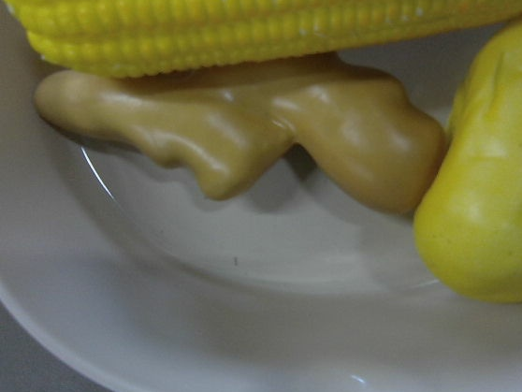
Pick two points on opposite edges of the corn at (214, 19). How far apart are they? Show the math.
True size ≈ 12.9 cm
Edge pixels: (19, 19), (504, 19)
Apparent size = 504 − 19 = 485 px
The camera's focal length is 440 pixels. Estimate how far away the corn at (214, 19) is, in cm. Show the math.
Depth = focal length × true size / apparent size = 440 × 12.9 / 485 = 11.7 cm
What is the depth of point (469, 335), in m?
0.128
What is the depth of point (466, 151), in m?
0.118
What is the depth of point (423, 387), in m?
0.116
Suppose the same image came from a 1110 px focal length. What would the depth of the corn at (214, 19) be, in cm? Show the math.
Depth = focal length × true size / apparent size = 1110 × 12.9 / 485 = 29.5 cm
